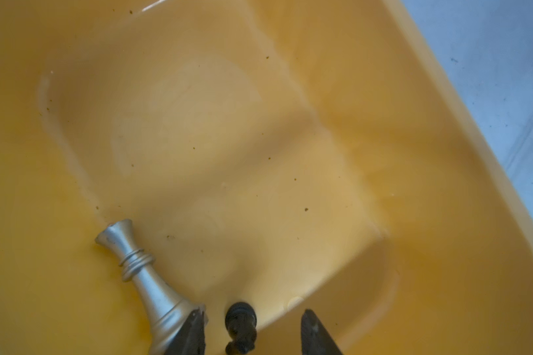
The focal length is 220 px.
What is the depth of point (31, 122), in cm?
11.1
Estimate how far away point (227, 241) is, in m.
0.12
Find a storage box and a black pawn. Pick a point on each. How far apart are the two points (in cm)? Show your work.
Storage box: at (295, 98), depth: about 12.9 cm
Black pawn: at (240, 329), depth: about 11.0 cm
Offset across the image: about 11.9 cm
Depth offset = 12.9 - 11.0 = 1.9 cm
Straight-line distance = sqrt(offset across the image^2 + depth offset^2) = sqrt(11.9^2 + 1.9^2) = 12.1 cm
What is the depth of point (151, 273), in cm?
10.8
